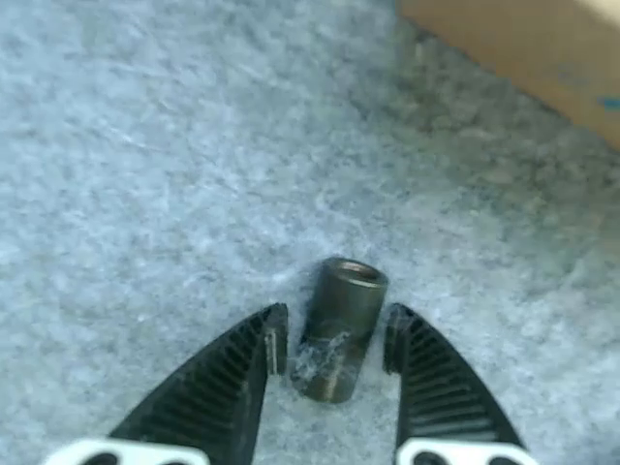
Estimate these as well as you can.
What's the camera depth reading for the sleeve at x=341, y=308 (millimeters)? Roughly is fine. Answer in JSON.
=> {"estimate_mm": 108}
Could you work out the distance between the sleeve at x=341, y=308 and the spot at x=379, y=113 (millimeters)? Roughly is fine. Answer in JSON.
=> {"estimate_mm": 50}
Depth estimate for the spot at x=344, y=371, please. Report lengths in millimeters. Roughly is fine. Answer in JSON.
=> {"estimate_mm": 111}
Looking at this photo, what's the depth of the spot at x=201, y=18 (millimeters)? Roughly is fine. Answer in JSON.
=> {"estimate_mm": 109}
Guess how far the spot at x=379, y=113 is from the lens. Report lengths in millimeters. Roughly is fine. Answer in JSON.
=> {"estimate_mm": 111}
